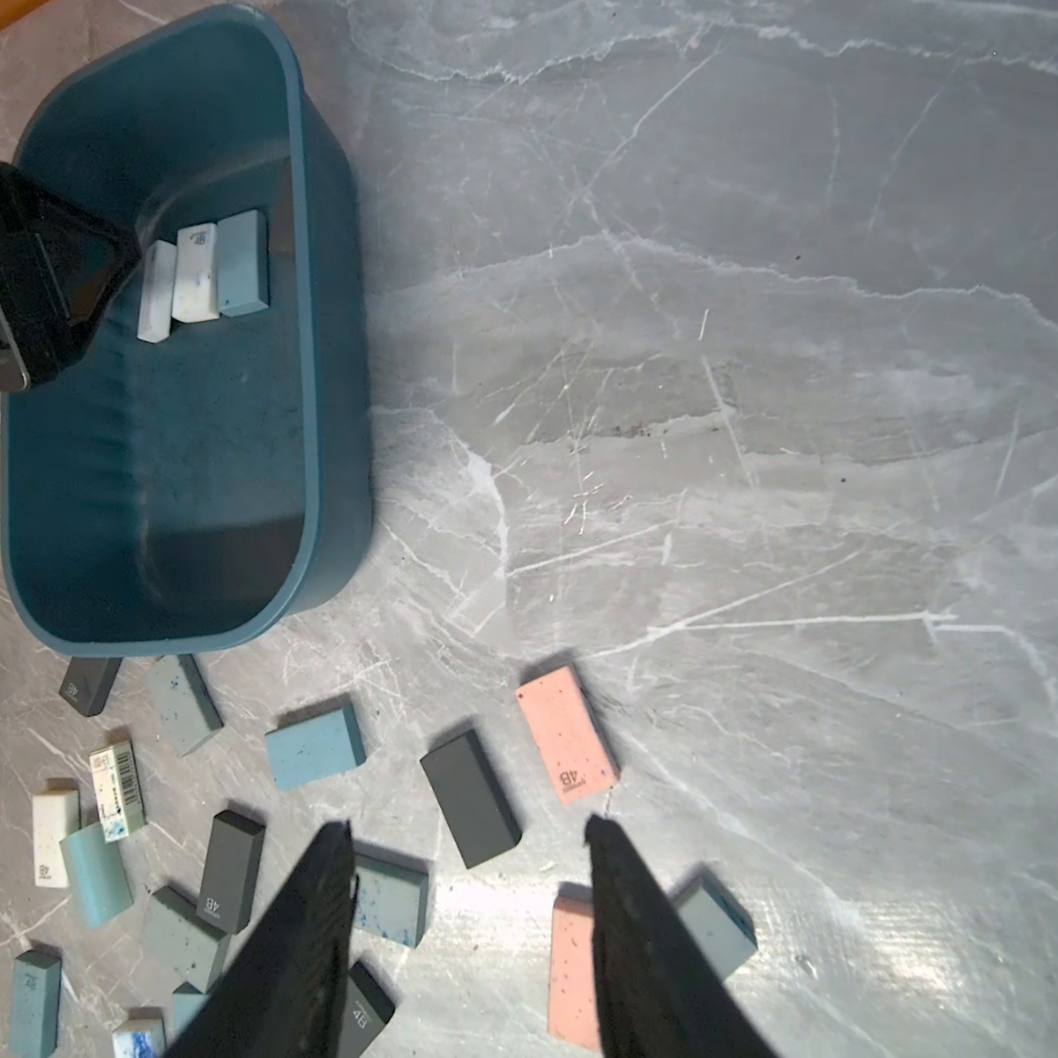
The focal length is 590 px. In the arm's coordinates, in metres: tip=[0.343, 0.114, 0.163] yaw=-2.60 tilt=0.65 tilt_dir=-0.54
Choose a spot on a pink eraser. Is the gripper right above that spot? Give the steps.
Pink eraser: at (551, 699)
Going straight down, the gripper lands at: (604, 692)
Offset right in the picture ~ -0.019 m
Offset up in the picture ~ -0.003 m
Picture right, in the arm's axes = (cos(yaw), sin(yaw)) = (cos(-2.60), sin(-2.60)) = (-0.857, -0.516)
Picture up, in the arm's axes = (-sin(yaw), cos(yaw)) = (0.516, -0.857)
Move = offset right * picture right + offset up * picture up = -0.019 * (-0.857, -0.516) + (-0.003) * (0.516, -0.857) = (0.015, 0.012) m
Goal = tip + move = (0.343, 0.114) + (0.015, 0.012) = (0.358, 0.126) m
Length of the move = sqrt(0.015**2 + 0.012**2) = 0.019 m
Lined up (within 0.02 m)? 0.019 < 0.02, so yes
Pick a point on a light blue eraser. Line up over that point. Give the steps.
Light blue eraser: at (316, 747)
Going straight down, the gripper lands at: (604, 692)
Offset right in the picture ~ -0.127 m
Offset up in the picture ~ -0.029 m
Picture right, in the arm's axes = (cos(yaw), sin(yaw)) = (cos(-2.60), sin(-2.60)) = (-0.857, -0.516)
Picture up, in the arm's axes = (-sin(yaw), cos(yaw)) = (0.516, -0.857)
Move = offset right * picture right + offset up * picture up = -0.127 * (-0.857, -0.516) + (-0.029) * (0.516, -0.857) = (0.094, 0.090) m
Goal = tip + move = (0.343, 0.114) + (0.094, 0.090) = (0.437, 0.204) m
Length of the move = sqrt(0.094**2 + 0.090**2) = 0.130 m
Lined up before moving (within 0.02 m)? 0.130 >= 0.02, so no
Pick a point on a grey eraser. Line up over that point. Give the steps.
Grey eraser: at (239, 835)
Going straight down, the gripper lands at: (604, 692)
Offset right in the picture ~ -0.168 m
Offset up in the picture ~ -0.069 m
Picture right, in the arm's axes = (cos(yaw), sin(yaw)) = (cos(-2.60), sin(-2.60)) = (-0.857, -0.516)
Picture up, in the arm's axes = (-sin(yaw), cos(yaw)) = (0.516, -0.857)
Move = offset right * picture right + offset up * picture up = -0.168 * (-0.857, -0.516) + (-0.069) * (0.516, -0.857) = (0.108, 0.146) m
Goal = tip + move = (0.343, 0.114) + (0.108, 0.146) = (0.451, 0.260) m
Length of the move = sqrt(0.108**2 + 0.146**2) = 0.182 m
Lined up before moving (within 0.02 m)? 0.182 >= 0.02, so no
